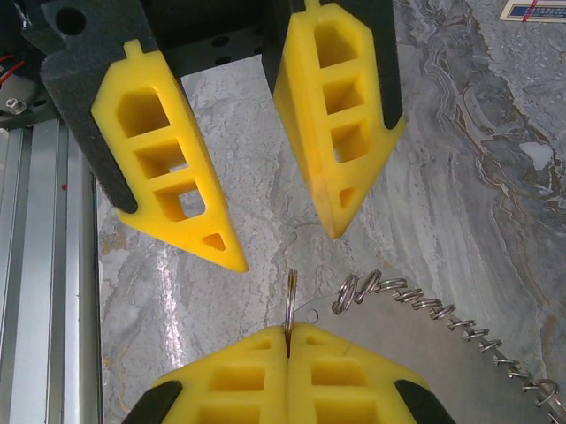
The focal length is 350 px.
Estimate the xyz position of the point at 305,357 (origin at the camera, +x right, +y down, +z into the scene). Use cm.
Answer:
(0.4, 3.0, 7.2)

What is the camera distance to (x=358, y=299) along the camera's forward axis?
0.632 feet

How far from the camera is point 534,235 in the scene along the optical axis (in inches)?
7.83

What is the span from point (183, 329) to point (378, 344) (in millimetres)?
108

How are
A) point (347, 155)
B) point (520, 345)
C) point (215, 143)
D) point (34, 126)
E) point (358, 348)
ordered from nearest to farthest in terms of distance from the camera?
point (358, 348) → point (347, 155) → point (520, 345) → point (215, 143) → point (34, 126)

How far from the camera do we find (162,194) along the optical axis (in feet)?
0.297

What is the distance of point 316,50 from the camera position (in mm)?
84

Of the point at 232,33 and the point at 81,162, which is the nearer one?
the point at 232,33

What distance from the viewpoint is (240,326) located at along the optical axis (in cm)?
19.3

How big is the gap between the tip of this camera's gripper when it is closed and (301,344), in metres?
0.016

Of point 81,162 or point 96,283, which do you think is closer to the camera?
point 96,283

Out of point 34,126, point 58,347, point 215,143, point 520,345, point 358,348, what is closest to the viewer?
point 358,348

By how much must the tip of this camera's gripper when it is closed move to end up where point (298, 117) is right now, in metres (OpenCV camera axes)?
(0.003, -0.063, 0.008)

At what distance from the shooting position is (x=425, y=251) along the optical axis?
201mm

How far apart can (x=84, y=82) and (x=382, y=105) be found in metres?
0.073

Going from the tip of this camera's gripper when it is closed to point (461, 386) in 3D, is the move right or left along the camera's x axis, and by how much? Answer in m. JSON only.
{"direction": "right", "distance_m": 0.086}

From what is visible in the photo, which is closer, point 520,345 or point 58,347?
point 520,345

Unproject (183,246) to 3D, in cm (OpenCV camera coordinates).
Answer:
(-2.7, 0.9, 9.3)

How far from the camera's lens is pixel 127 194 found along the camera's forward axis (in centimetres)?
8.5

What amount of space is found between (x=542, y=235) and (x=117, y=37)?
23.0cm

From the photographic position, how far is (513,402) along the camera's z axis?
0.164 metres

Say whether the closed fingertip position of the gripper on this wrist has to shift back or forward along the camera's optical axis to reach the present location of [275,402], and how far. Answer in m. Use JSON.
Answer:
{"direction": "back", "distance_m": 0.036}

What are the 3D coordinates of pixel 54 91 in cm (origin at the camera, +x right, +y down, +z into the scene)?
(-5.1, -2.7, 7.5)

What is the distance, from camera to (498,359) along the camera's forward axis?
17.2cm

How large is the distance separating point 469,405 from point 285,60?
6.95 inches

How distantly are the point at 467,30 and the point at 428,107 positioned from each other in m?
0.089

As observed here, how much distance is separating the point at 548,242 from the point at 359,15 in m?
0.186
